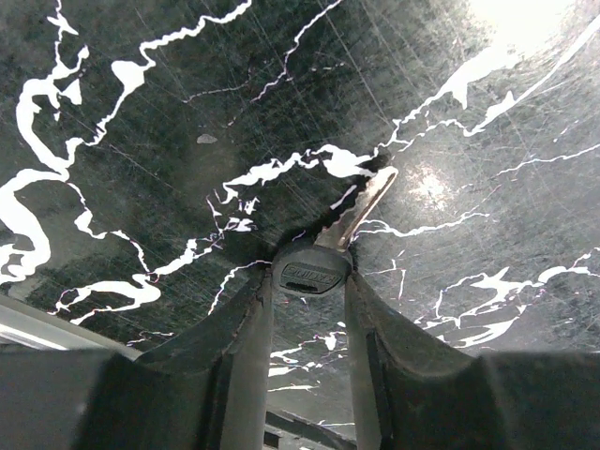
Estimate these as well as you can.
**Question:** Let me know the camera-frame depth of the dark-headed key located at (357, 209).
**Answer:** around 12.3 cm

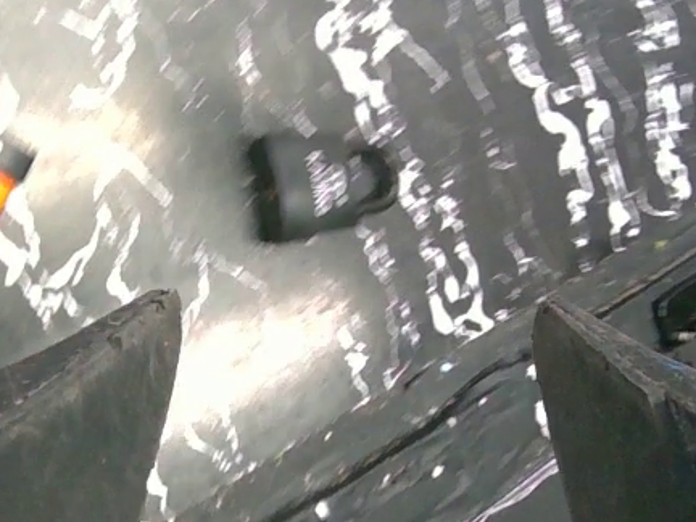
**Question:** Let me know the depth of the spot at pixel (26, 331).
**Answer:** around 31.8 cm

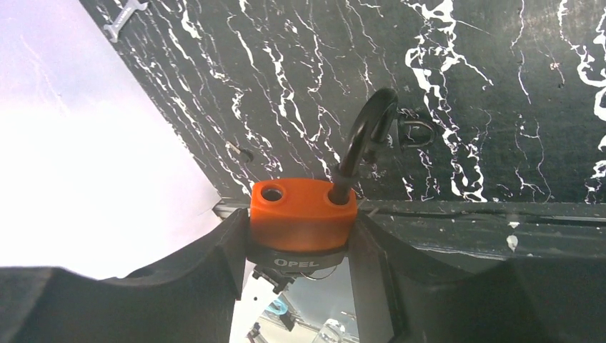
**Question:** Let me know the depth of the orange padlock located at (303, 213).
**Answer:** around 12.8 cm

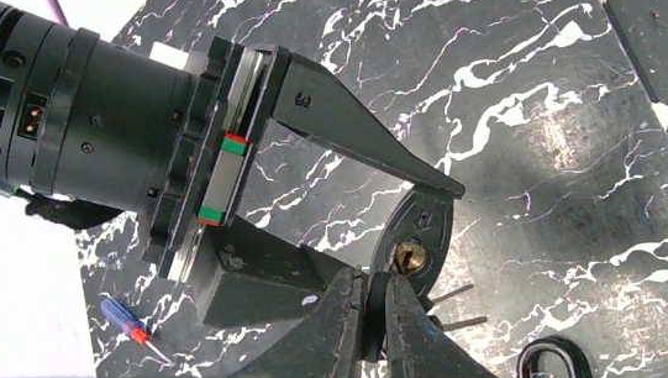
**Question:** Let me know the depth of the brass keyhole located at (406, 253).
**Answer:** around 18.5 cm

